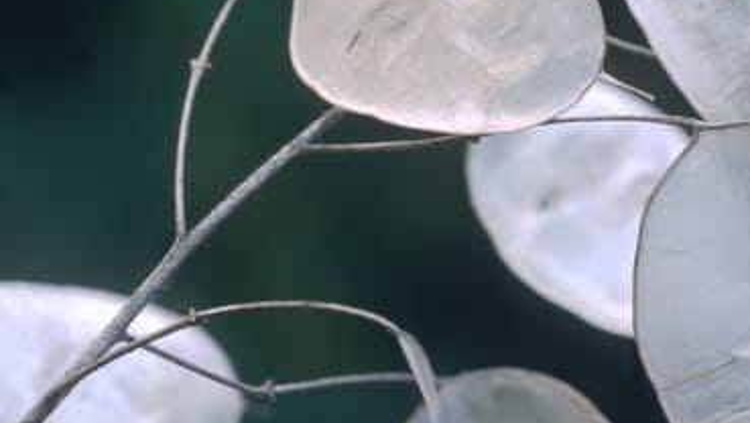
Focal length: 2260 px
(1) How much distance separates the camera from the thin stem at x=472, y=139?
(A) 20 cm
(B) 11 cm
(C) 38 cm
Solution: A
(2) How long is the thin stem at x=472, y=139 in reality?
(A) 1 cm
(B) 2 cm
(C) 4 cm
(D) 7 cm
Solution: C
